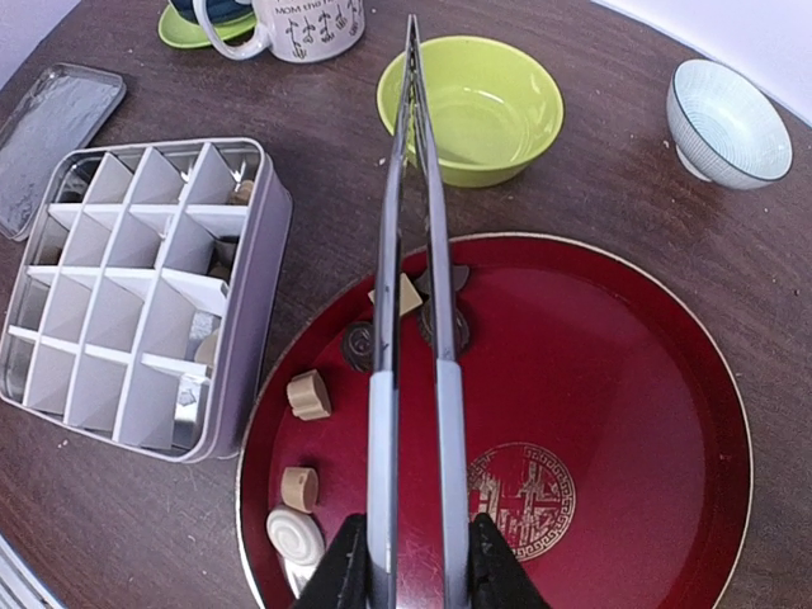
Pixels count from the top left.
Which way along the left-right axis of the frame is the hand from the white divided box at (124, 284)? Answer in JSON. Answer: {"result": "right"}
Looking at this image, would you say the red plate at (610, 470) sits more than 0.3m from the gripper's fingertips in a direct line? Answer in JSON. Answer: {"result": false}
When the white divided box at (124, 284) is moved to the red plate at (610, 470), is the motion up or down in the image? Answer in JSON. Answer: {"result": "down"}
